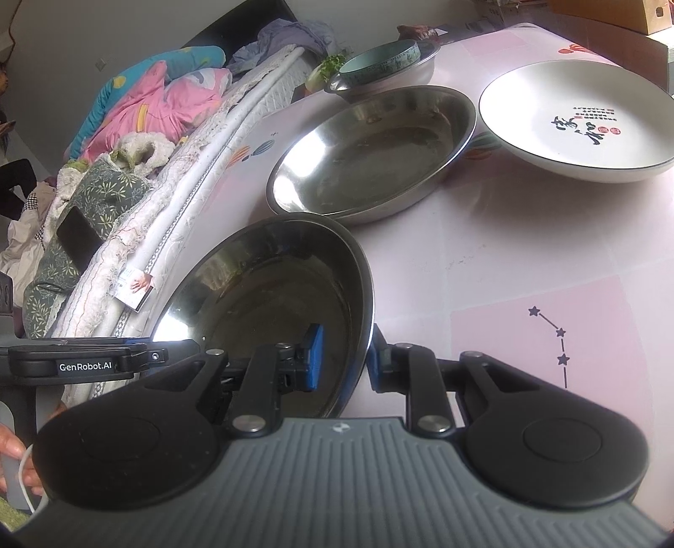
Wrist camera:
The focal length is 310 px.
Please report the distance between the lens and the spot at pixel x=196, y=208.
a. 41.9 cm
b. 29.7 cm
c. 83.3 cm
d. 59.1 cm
d
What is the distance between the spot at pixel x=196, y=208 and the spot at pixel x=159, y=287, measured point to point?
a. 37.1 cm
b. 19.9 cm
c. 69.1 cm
b
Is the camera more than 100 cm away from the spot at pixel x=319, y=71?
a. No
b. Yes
a
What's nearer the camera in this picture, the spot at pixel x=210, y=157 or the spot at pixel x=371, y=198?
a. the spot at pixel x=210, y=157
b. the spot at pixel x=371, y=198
b
